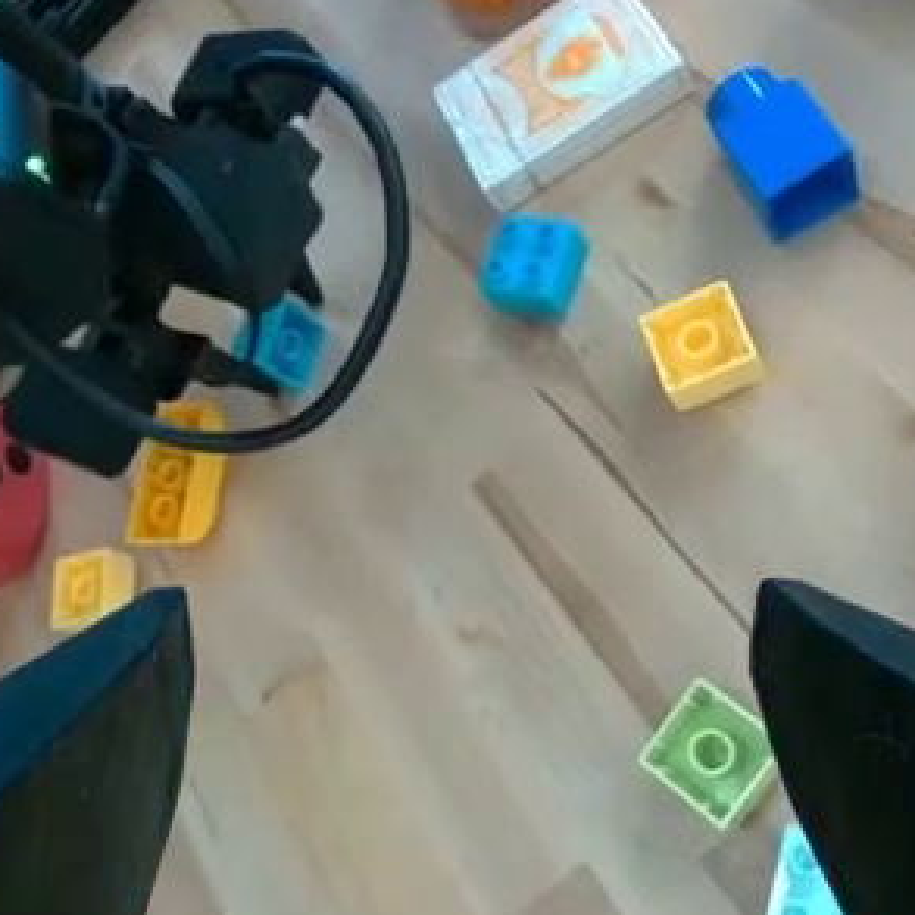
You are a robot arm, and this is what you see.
> Could you tell me the width of the small light-teal four-stud block at x=538, y=251? Round it. Say it as you would aloud.
Four centimetres.
> what depth is the green block at x=704, y=757 at
Round it. Say it as you would aloud.
Thirty-one centimetres.
